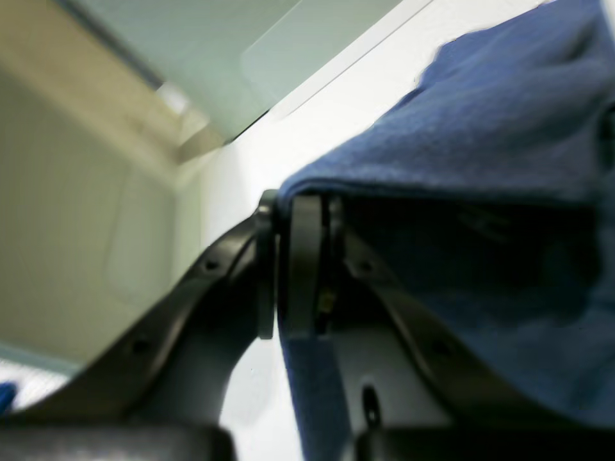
Q1. The spot at pixel (191, 111) is less than 2 m from camera, true?
A1. Yes

Q2. Determine whether the spot at pixel (73, 157) or the spot at pixel (34, 203) is closer to the camera. Answer in a sentence.
A2. The nearer to the camera, of the spot at pixel (73, 157) and the spot at pixel (34, 203), is the spot at pixel (34, 203).

Q3. Compute the norm of the vector from the spot at pixel (8, 356) to the spot at pixel (191, 111). Report lengths in m. Answer in a sentence.
A3. Measured point to point, the spot at pixel (8, 356) and the spot at pixel (191, 111) are 0.743 m apart.

Q4. Tell me the distance from the camera to the spot at pixel (145, 37). Report lengths in m. Answer in a sentence.
A4. The distance from the camera to the spot at pixel (145, 37) is 0.480 m.

